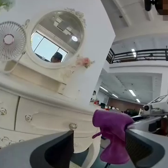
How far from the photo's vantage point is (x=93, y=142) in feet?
1.173

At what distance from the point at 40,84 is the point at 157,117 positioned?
676mm

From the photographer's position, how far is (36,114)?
8.34 inches

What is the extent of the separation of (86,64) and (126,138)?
48.3 centimetres

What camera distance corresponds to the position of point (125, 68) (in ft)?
8.652

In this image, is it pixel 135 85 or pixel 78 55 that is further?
pixel 135 85

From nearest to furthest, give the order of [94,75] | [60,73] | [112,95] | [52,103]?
[52,103], [60,73], [94,75], [112,95]

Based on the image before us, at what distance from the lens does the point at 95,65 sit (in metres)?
0.886

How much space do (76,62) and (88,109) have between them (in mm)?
357

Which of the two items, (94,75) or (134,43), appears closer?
(94,75)

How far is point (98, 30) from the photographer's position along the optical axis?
0.870 meters

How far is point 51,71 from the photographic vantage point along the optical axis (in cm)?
58.4

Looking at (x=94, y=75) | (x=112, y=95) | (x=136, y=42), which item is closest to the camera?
(x=94, y=75)

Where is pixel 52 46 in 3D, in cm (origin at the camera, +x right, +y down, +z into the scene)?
(-29.0, -34.1, 62.3)

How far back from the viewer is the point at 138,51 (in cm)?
260.8

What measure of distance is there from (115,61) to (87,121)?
3.770 metres

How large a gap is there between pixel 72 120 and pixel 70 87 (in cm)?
24.3

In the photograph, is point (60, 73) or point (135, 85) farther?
point (135, 85)

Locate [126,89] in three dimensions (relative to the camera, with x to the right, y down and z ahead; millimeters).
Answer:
(2689, 269, 4087)

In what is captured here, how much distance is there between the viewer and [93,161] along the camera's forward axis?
1.052 feet

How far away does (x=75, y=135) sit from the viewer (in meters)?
0.269

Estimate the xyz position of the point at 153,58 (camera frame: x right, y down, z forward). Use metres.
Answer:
(2.689, -1.195, 2.038)

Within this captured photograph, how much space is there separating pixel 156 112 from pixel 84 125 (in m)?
0.286
